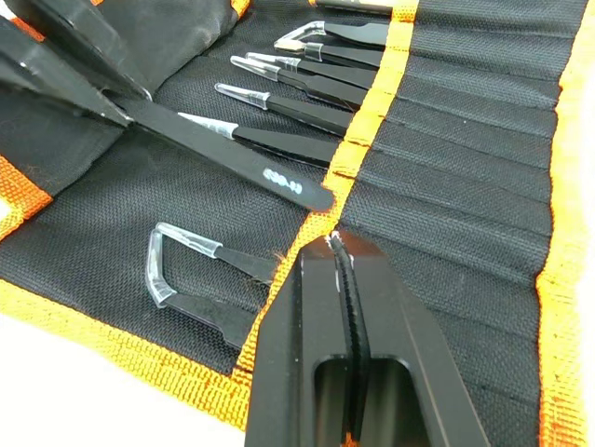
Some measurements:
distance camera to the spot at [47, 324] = 0.101 meters
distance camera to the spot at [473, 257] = 0.102 meters
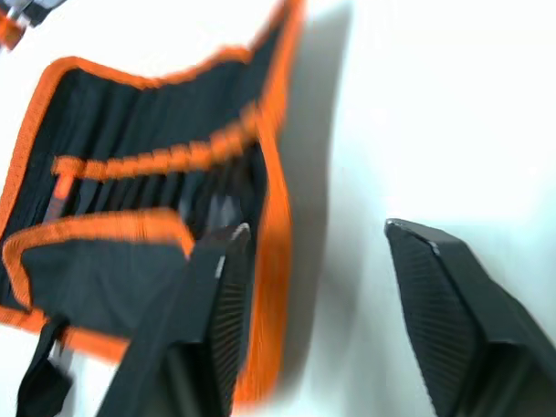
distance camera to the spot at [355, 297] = 0.108 meters
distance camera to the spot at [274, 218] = 0.106 meters
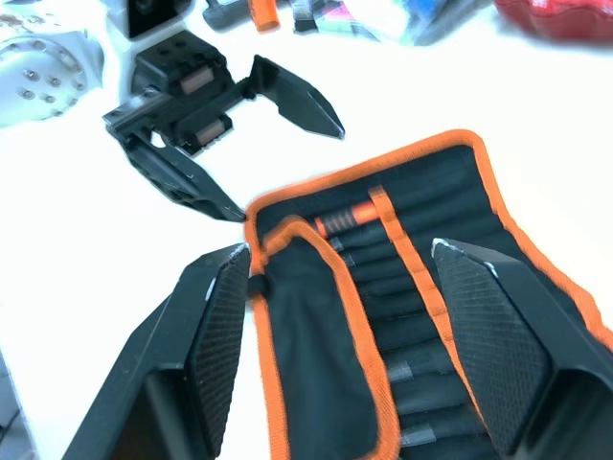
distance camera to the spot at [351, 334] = 0.202 meters
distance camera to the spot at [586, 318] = 0.170 meters
